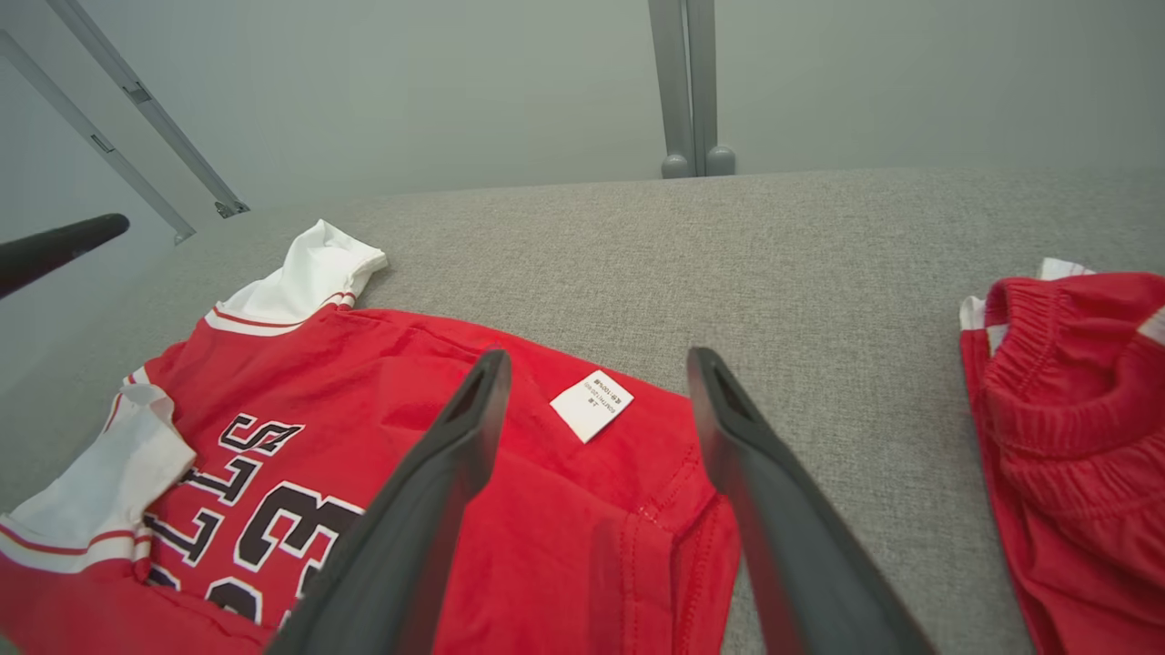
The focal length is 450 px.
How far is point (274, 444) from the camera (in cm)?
22.9
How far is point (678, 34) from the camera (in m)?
0.49
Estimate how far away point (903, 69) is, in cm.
43.7
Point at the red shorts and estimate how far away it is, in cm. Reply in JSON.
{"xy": [1073, 409], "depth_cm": 13.1}
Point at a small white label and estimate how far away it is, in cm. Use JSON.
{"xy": [592, 405], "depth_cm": 19.8}
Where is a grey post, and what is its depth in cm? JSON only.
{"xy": [704, 83], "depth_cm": 51.7}
